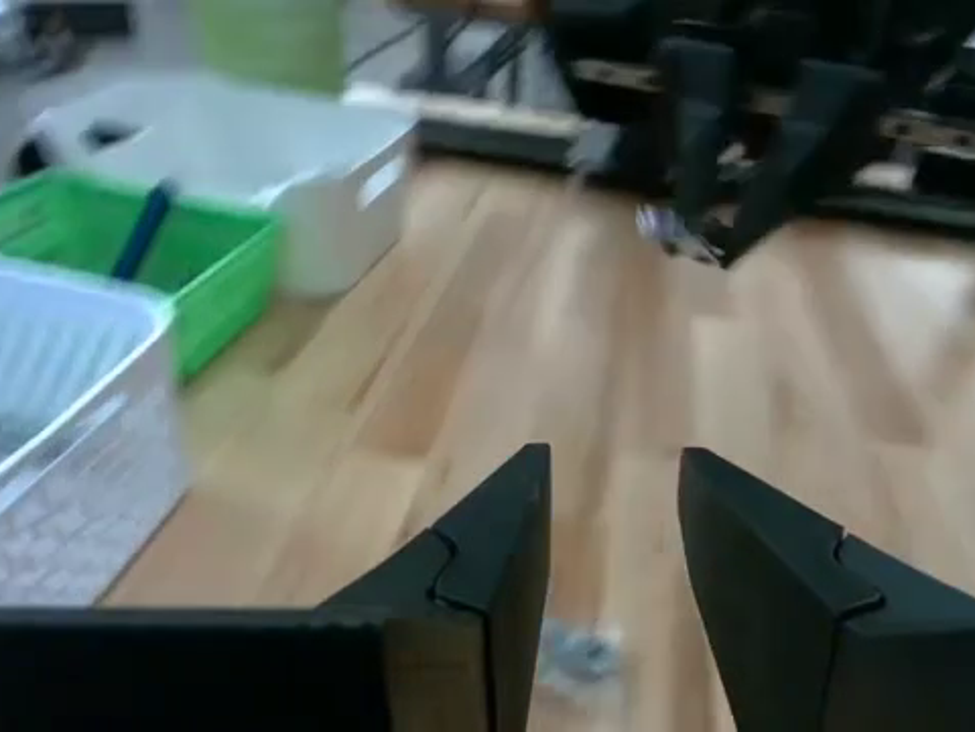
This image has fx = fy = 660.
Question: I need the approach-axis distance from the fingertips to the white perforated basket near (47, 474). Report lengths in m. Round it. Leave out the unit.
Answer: 0.07

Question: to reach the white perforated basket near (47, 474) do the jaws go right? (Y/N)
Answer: N

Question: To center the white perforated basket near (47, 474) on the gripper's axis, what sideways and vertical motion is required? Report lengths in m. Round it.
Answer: left: 0.16 and down: 0.04

